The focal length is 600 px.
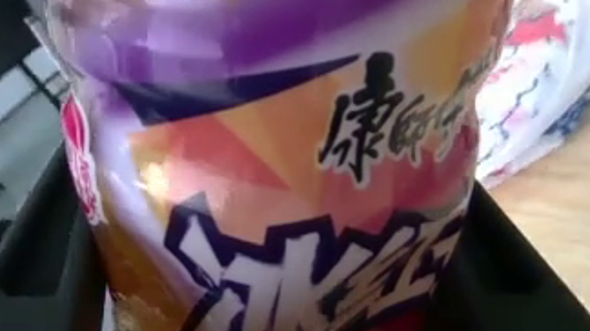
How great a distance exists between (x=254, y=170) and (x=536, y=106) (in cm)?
34.9

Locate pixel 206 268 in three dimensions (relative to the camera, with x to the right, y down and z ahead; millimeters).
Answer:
(-11, 13, 73)

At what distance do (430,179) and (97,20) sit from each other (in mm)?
43

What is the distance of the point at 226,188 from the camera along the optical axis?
6.7cm

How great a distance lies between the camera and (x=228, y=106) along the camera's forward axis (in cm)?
6.2

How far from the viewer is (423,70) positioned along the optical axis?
0.216 feet

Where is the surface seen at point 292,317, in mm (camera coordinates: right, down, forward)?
(-1, 20, 79)

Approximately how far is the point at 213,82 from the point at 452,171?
3.3cm

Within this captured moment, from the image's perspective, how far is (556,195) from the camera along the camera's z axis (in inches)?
14.72

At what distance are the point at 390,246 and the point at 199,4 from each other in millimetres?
40

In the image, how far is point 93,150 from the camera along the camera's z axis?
72 millimetres

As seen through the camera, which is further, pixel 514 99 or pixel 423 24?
pixel 514 99

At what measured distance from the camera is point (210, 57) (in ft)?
0.195

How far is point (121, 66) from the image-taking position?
62 mm

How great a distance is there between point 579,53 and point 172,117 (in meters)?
0.380

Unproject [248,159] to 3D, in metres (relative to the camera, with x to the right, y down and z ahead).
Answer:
(-0.005, -0.001, 0.066)

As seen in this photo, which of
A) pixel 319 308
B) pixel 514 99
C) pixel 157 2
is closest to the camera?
pixel 157 2

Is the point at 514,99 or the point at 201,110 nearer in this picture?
the point at 201,110

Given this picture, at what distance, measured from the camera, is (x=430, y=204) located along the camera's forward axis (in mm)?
78

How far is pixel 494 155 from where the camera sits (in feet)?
1.264

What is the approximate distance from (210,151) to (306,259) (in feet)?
0.061

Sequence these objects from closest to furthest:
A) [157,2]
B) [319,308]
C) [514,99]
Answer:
[157,2], [319,308], [514,99]

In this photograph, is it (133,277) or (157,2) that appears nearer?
(157,2)
